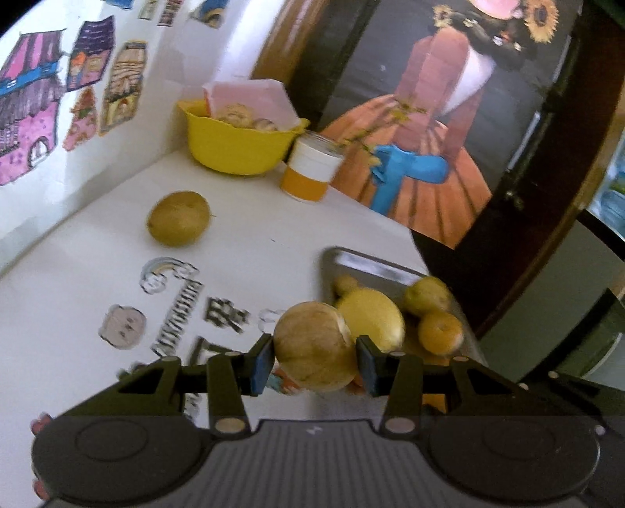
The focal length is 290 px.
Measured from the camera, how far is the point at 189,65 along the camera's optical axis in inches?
13.34

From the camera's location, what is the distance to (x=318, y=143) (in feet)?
1.425

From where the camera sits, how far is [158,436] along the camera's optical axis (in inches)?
2.01

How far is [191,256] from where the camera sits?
10.52 inches

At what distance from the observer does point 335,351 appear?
133mm

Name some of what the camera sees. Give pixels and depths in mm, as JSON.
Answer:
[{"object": "yellow bowl", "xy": [234, 145], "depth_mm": 380}, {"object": "yellow-green fruit", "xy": [427, 295], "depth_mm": 308}, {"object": "tan round fruit", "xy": [312, 346], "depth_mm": 132}, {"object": "metal tray", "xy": [374, 266], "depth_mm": 382}, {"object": "orange-and-white cup", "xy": [312, 168], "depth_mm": 442}, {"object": "white tablecloth", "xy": [97, 242], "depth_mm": 221}]

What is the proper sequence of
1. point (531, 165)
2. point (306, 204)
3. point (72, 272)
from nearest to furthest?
point (72, 272) → point (306, 204) → point (531, 165)

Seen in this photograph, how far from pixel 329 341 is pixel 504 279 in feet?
3.031

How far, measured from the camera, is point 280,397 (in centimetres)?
19.3

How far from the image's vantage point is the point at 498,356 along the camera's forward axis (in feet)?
2.447

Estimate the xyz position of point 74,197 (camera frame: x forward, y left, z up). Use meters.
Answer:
(0.219, 0.254, 0.077)

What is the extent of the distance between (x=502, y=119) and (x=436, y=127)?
9.50 inches

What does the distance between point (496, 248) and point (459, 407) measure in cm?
103.4

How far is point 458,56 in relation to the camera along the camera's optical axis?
57.4 cm

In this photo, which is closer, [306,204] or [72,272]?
[72,272]

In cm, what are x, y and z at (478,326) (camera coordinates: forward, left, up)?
(87.7, -56.7, -19.1)

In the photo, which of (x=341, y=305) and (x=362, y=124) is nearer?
(x=341, y=305)

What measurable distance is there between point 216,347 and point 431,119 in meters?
0.806
